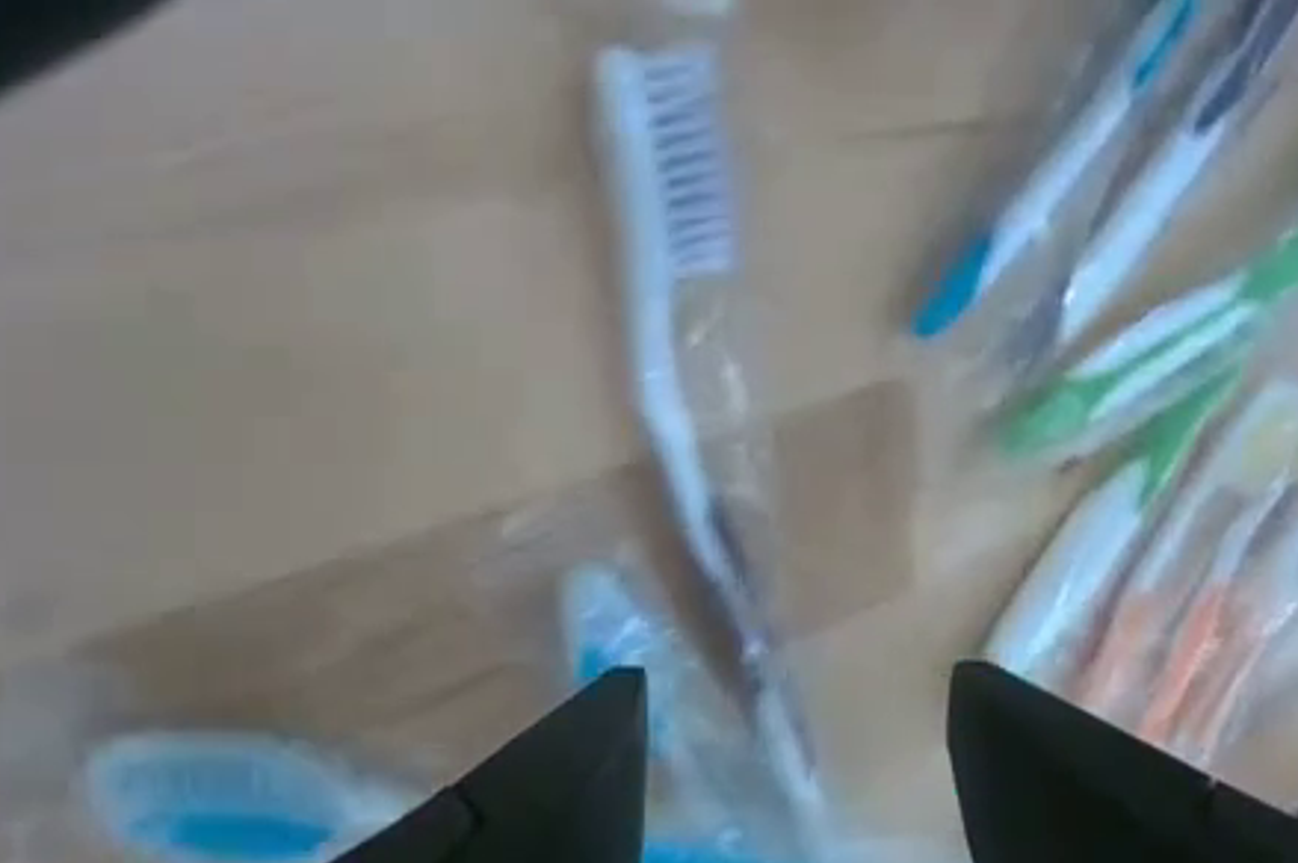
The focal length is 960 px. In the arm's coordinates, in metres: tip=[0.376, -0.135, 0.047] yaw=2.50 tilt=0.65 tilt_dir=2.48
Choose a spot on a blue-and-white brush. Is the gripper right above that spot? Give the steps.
Blue-and-white brush: pixel (693, 506)
Where the gripper would land: (574, 555)
Gap right in the image: about 0.023 m
Gap up in the image: about 0.003 m
Image right, in the arm's axes = (cos(yaw), sin(yaw)) = (cos(2.50), sin(2.50)) = (-0.801, 0.598)
Image up, in the arm's axes = (-sin(yaw), cos(yaw)) = (-0.598, -0.801)
Move = gap right * image right + gap up * image up = 0.023 * (-0.801, 0.598) + 0.003 * (-0.598, -0.801) = (-0.020, 0.011) m
Target = tip + move = (0.376, -0.135) + (-0.020, 0.011) = (0.356, -0.124) m
Length of the move = sqrt((-0.020)^2 + 0.011^2) = 0.023 m
Lined up (within 0.02 m)? 0.023 >= 0.02, so no
